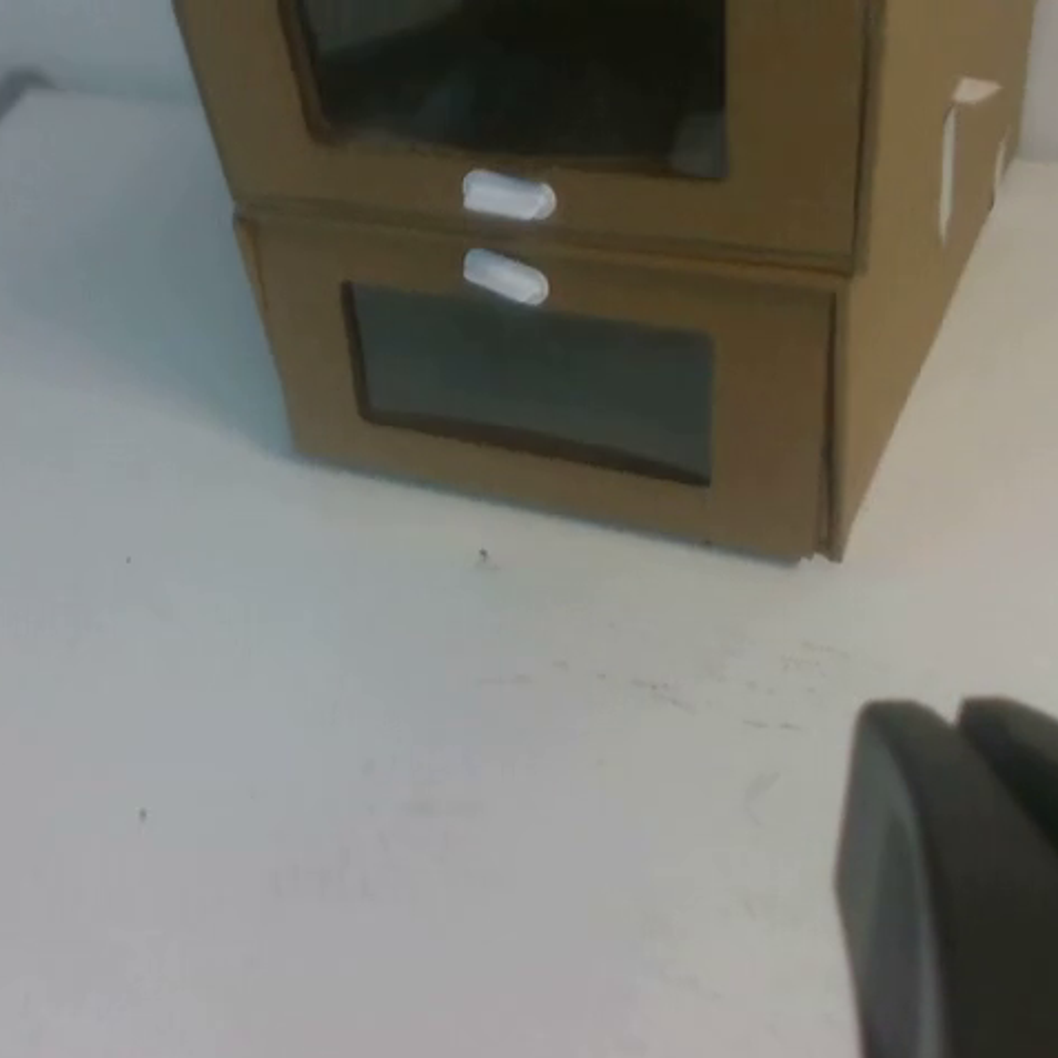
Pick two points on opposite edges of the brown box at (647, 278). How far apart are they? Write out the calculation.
Real size ≈ 32.6 cm
Opposite edges: (256, 278), (957, 278)
Size in the image = 957 - 256 = 701 px
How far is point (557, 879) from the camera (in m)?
0.484
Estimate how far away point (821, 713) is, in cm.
51.4
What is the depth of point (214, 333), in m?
0.788
